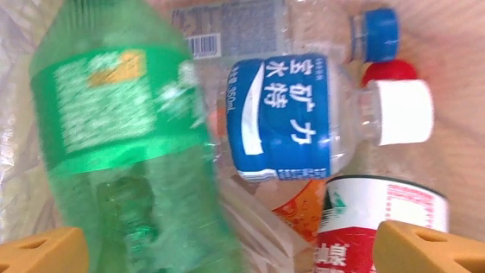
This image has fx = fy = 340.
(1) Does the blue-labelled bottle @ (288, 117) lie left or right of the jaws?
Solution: right
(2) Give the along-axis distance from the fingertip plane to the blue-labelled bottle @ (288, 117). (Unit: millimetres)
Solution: 62 millimetres
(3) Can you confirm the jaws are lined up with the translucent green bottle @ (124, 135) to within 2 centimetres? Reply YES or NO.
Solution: NO
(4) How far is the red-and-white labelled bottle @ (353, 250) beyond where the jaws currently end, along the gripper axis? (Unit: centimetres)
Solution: 4.6 centimetres
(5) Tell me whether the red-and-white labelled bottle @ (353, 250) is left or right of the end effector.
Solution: right
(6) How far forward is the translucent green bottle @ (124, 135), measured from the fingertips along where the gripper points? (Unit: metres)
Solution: 0.035 metres
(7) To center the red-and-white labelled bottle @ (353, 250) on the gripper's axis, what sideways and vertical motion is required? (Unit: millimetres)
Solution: 60 millimetres right, 56 millimetres down
